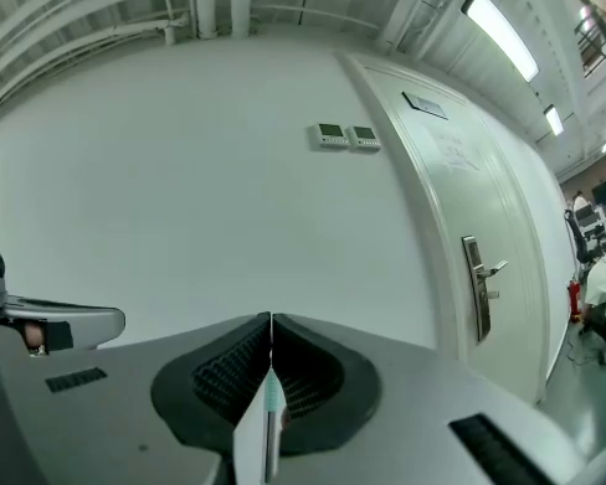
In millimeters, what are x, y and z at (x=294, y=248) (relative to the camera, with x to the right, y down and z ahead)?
(-16, 13, 388)

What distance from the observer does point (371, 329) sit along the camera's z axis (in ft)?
1.29

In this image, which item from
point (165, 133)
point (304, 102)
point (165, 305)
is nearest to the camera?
point (165, 305)

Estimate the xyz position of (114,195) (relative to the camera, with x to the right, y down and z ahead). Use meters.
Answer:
(-0.440, -0.101, 0.299)

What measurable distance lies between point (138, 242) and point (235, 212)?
21.9cm

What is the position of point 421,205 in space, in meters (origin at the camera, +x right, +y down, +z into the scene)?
(0.344, -0.098, 0.503)

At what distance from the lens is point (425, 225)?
0.49 m

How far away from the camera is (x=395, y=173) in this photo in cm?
52.6

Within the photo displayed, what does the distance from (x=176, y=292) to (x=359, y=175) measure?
51.1 centimetres

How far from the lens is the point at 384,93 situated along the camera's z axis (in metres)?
0.67

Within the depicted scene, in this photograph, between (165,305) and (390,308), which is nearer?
(165,305)

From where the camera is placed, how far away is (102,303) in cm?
25.0

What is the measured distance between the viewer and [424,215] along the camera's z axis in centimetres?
49.8

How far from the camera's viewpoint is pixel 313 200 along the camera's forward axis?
1.402 feet

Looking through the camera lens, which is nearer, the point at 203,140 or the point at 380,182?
the point at 203,140

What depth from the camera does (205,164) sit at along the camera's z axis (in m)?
0.38

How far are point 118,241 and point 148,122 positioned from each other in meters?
0.36

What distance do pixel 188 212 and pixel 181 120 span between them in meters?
0.30

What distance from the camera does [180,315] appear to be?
0.973ft

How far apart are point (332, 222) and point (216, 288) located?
28.1 cm

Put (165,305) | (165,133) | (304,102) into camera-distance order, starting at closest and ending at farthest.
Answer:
1. (165,305)
2. (165,133)
3. (304,102)

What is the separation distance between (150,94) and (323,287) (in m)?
0.79

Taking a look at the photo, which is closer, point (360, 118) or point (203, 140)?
point (203, 140)
